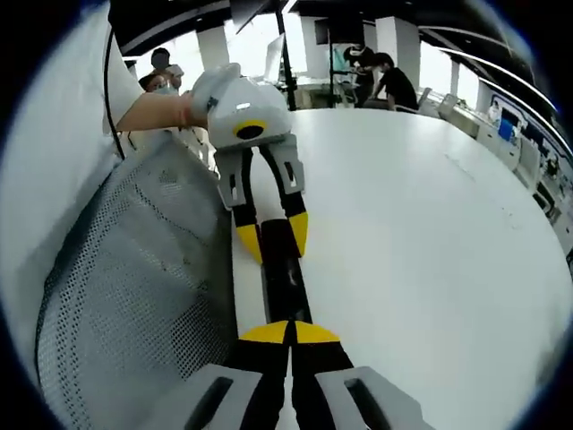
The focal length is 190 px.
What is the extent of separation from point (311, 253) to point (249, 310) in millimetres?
94

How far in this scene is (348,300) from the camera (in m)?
0.174

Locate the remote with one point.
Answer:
[281, 269]

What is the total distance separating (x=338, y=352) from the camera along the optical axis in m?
0.066

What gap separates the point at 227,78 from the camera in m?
0.109

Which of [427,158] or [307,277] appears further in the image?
[427,158]

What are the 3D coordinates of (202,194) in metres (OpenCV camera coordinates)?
(-0.121, -0.051, 0.246)

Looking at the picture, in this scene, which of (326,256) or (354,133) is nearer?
(326,256)

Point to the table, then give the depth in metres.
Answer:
(430, 251), 0.195 metres

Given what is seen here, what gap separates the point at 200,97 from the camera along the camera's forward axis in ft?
0.356

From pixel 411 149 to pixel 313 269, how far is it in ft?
1.410

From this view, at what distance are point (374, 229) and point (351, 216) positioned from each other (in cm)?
3.7

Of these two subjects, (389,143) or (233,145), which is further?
(389,143)

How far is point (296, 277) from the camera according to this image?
7.17 inches

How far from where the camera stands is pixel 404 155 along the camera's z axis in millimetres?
358

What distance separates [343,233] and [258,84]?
19.0cm

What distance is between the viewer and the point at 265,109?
118 mm

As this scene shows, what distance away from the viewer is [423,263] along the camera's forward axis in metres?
0.186

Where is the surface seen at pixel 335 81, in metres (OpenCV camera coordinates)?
(0.532, -1.679, 1.575)
